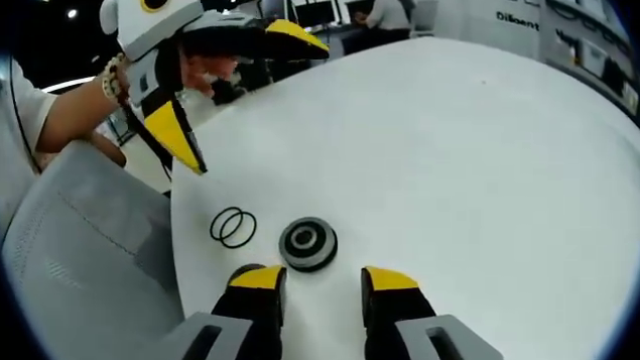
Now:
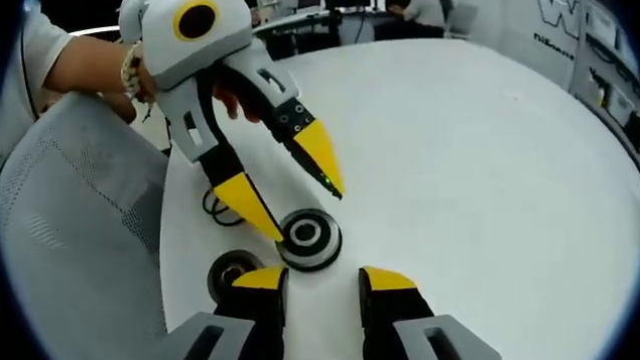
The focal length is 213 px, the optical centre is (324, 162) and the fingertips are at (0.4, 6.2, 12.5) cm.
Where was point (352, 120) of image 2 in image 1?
[331, 133]
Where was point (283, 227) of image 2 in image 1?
[285, 236]
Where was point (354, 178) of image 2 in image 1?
[344, 185]
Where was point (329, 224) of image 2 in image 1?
[324, 229]
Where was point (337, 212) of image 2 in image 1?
[331, 217]
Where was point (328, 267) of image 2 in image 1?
[325, 267]
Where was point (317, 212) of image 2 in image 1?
[314, 219]
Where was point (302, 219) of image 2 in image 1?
[301, 226]
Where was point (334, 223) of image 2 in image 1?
[329, 227]
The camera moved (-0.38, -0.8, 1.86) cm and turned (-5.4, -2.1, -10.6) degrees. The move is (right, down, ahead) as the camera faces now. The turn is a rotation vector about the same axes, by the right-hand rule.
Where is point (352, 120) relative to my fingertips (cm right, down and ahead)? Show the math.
Same point in image 1: (331, 133)
Lens distortion: small
With the camera's turn undone = (331, 133) rotated by (5.4, 2.1, 10.6) degrees = (346, 115)
Disparity in x = 346 - 352 = -6 px, too small to triangulate
Depth by eye: about 25.6 cm
Right of the camera = (x - centre x) * depth / focal length = (352 - 324) * 25.6 / 213 = 3.4 cm
Down from the camera = (y - centre y) * depth / focal length = (120 - 162) * 25.6 / 213 = -5.0 cm
From the fingertips = (right, down, depth) - fingertips = (3.4, -5.0, 25.6) - (0.4, 6.2, 12.5) = (3.0, -11.2, 13.1) cm
Between the fingers? no
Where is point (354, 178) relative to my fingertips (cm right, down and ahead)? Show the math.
Same point in image 1: (344, 185)
Lens distortion: small
With the camera's turn undone = (344, 185) rotated by (5.4, 2.1, 10.6) degrees = (349, 169)
Disparity in y = 169 - 178 = -9 px, too small to triangulate
Depth by eye: about 18.4 cm
Right of the camera = (x - centre x) * depth / focal length = (354 - 324) * 18.4 / 213 = 2.6 cm
Down from the camera = (y - centre y) * depth / focal length = (178 - 162) * 18.4 / 213 = 1.4 cm
From the fingertips = (right, down, depth) - fingertips = (2.6, 1.4, 18.4) - (0.4, 6.2, 12.5) = (2.2, -4.8, 5.9) cm
Between the fingers? no
